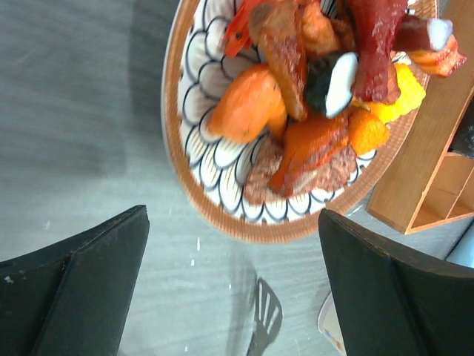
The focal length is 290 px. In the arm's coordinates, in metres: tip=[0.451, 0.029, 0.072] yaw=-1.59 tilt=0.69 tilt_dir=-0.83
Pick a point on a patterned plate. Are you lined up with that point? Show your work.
Patterned plate: at (212, 166)
Going straight down, the gripper lands at: (210, 192)
Error right in the picture: about 0.007 m
Error up in the picture: about 0.011 m
Picture right, in the arm's axes = (cos(yaw), sin(yaw)) = (cos(-1.59), sin(-1.59)) = (-0.019, -1.000)
Picture up, in the arm's axes = (-sin(yaw), cos(yaw)) = (1.000, -0.019)
Move = error right * picture right + error up * picture up = 0.007 * (-0.019, -1.000) + 0.011 * (1.000, -0.019) = (0.011, -0.007) m
New position = tip + move = (0.451, 0.029) + (0.011, -0.007) = (0.462, 0.022) m
Distance to move = sqrt(0.011^2 + (-0.007)^2) = 0.013 m
Lined up (within 0.02 m)? 0.013 < 0.02, so yes
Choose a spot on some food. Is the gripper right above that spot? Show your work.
Food: at (241, 114)
Going straight down, the gripper lands at: (210, 192)
Error right in the picture: about 0.016 m
Error up in the picture: about 0.045 m
Picture right, in the arm's axes = (cos(yaw), sin(yaw)) = (cos(-1.59), sin(-1.59)) = (-0.019, -1.000)
Picture up, in the arm's axes = (-sin(yaw), cos(yaw)) = (1.000, -0.019)
Move = error right * picture right + error up * picture up = 0.016 * (-0.019, -1.000) + 0.045 * (1.000, -0.019) = (0.045, -0.017) m
New position = tip + move = (0.451, 0.029) + (0.045, -0.017) = (0.496, 0.012) m
Distance to move = sqrt(0.045^2 + (-0.017)^2) = 0.048 m
Lined up (within 0.02 m)? 0.048 >= 0.02, so no
